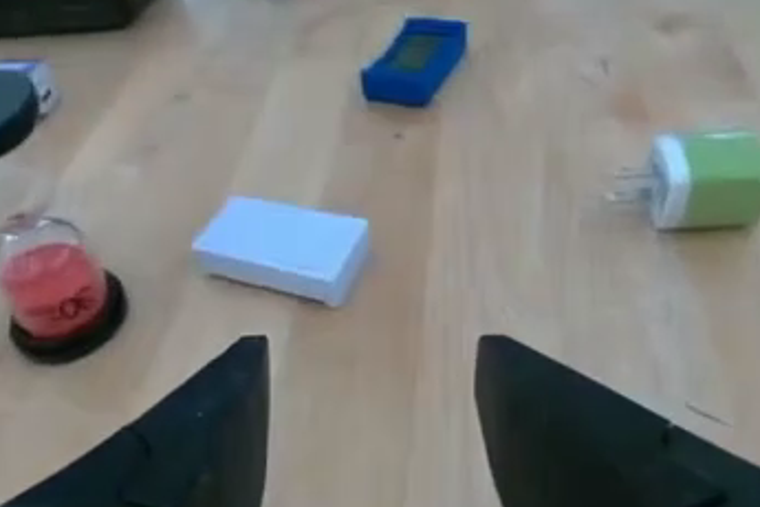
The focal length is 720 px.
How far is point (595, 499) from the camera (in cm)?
7.1
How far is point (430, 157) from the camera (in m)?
0.320
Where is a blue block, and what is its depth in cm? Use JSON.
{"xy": [413, 60], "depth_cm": 36.0}
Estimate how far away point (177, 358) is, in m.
0.256
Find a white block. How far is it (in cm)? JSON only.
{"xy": [280, 250], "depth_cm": 26.5}
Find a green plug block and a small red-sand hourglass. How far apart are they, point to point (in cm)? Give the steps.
Green plug block: at (717, 179), depth ≈ 24.0 cm
Small red-sand hourglass: at (45, 261), depth ≈ 25.1 cm
Difference across the image ≈ 23.3 cm
Depth difference = 25.1 − 24.0 = 1.1 cm
Straight-line distance = √(difference across the image² + depth difference²) = √(23.3² + 1.1²) = 23.3 cm
